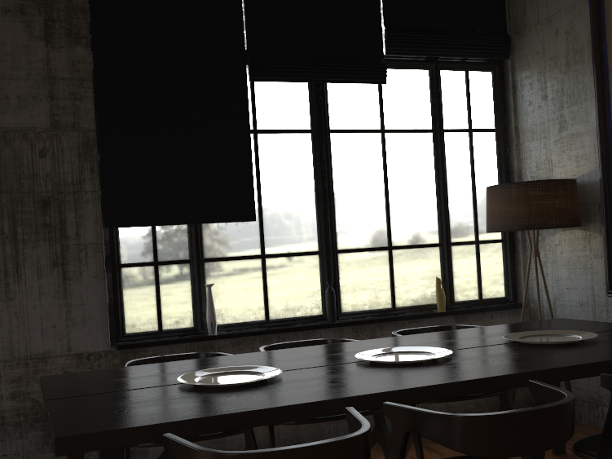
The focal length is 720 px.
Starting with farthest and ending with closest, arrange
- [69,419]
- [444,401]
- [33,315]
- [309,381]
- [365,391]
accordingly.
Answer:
[33,315], [444,401], [309,381], [365,391], [69,419]

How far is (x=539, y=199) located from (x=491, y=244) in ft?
3.72

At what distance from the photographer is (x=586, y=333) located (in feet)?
14.3

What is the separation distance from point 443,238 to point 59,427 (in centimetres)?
453

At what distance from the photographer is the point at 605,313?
5.97 metres

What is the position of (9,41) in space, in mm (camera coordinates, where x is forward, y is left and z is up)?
(5222, 2157, 1363)

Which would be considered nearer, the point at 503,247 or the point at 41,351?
the point at 41,351

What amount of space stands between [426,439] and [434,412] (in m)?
3.45

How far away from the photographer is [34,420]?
514 centimetres

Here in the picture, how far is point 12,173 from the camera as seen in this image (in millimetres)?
5181

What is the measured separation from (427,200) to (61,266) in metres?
3.24

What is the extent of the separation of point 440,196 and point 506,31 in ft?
5.55

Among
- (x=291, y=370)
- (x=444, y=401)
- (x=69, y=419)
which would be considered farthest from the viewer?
(x=444, y=401)

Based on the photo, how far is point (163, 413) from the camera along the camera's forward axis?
2.87 metres

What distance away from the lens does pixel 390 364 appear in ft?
12.3

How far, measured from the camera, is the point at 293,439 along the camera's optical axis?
5.89m

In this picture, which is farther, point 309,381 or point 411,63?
point 411,63

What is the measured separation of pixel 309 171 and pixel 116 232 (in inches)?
67.0

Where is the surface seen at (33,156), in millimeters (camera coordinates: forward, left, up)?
(5244, 1998, 533)

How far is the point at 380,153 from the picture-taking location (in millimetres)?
6444

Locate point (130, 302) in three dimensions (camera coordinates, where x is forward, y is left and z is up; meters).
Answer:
(5.55, 1.36, -0.57)

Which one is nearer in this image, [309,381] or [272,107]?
[309,381]

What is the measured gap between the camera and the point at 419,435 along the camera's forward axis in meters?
4.78
